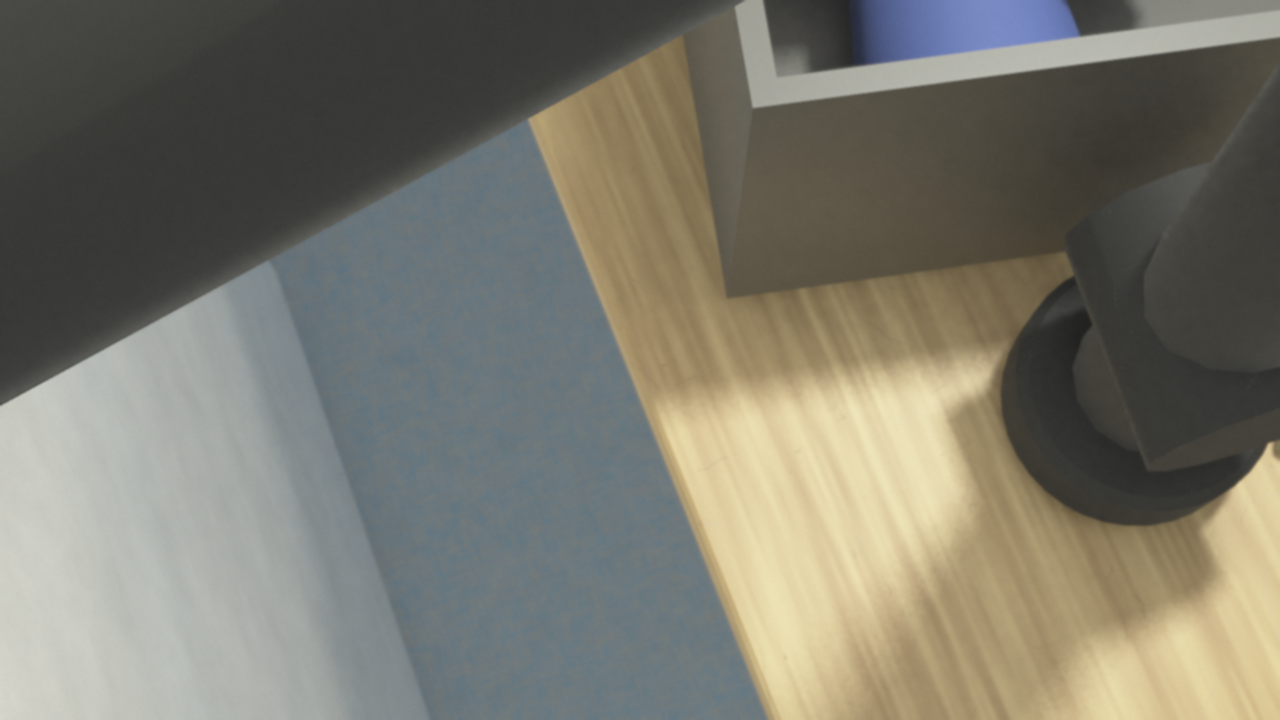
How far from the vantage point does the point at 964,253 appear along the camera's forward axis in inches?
25.01

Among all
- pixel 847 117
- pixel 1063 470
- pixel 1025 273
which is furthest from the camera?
pixel 1025 273

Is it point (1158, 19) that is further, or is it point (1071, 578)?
point (1158, 19)

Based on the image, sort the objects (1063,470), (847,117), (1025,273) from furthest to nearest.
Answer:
1. (1025,273)
2. (1063,470)
3. (847,117)

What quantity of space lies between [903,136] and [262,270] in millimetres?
1066

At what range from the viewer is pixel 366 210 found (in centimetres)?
164.5

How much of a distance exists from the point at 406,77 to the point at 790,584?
0.468 m

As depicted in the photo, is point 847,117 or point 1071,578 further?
point 1071,578

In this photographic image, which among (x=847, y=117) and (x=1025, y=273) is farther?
(x=1025, y=273)

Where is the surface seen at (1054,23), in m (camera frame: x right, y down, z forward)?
(0.143, -0.116, 0.589)

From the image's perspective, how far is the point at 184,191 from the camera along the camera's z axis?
17.8 cm

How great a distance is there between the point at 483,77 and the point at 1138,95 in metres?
0.385

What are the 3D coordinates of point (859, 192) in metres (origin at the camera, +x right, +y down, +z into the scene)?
(0.072, -0.055, 0.559)

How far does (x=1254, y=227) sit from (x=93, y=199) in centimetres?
31.1

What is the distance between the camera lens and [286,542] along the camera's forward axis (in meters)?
1.026

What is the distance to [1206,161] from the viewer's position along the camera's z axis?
0.578 m

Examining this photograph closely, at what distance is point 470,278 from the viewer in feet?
5.331

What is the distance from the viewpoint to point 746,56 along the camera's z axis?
0.488 m

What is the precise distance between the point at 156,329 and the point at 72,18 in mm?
704

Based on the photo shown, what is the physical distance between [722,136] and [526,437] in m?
1.022

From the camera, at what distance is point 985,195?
0.579m

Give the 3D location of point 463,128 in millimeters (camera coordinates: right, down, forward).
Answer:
(-19, -24, 179)

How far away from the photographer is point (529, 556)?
60.98 inches
